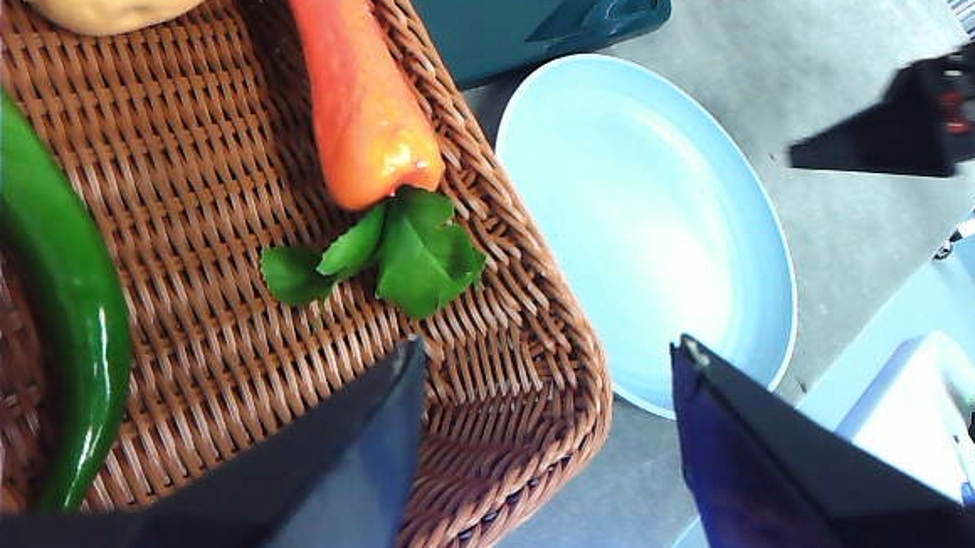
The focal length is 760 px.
Does the carrot have to be shifted right or left in the frame to come in line with the gripper?
right
Holding the gripper in place, does the basket seen at (173, 121) have to shift left to align with it horizontally? (Y/N)
N
The carrot is the goal: which vertical direction on screen gets the green pepper there?
up
hey, in this photo is the plate seen at (656, 216) on the left or right side of the basket seen at (173, 121)?
right
In the wrist camera image, does the carrot need to be moved right or left to be at the green pepper?
left
Should the green pepper go down or up in the frame in order to reach the basket seen at (173, 121)?
up
